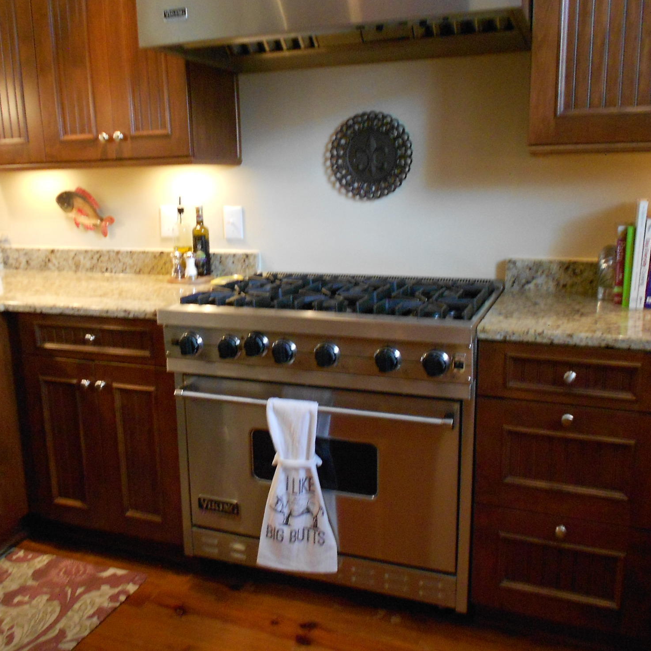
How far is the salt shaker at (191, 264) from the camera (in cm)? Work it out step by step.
Edge pixels: (191, 251), (192, 280)
Physical size: about 11.3 cm
Apparent size = sqrt((192 - 191)^2 + (280 - 251)^2) = 29 px
Focal length: about 680 px
Depth = focal length * physical size / apparent size = 680 * 11.3 / 29 = 265.0 cm
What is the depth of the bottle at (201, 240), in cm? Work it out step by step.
Edge pixels: (197, 206), (203, 275)
Physical size: about 27.4 cm
Apparent size = sqrt((203 - 197)^2 + (275 - 206)^2) = 69 px
Depth = focal length * physical size / apparent size = 680 * 27.4 / 69 = 270.0 cm
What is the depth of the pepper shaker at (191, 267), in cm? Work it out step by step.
Edge pixels: (191, 251), (192, 280)
Physical size: about 11.4 cm
Apparent size = sqrt((192 - 191)^2 + (280 - 251)^2) = 29 px
Depth = focal length * physical size / apparent size = 680 * 11.4 / 29 = 267.3 cm
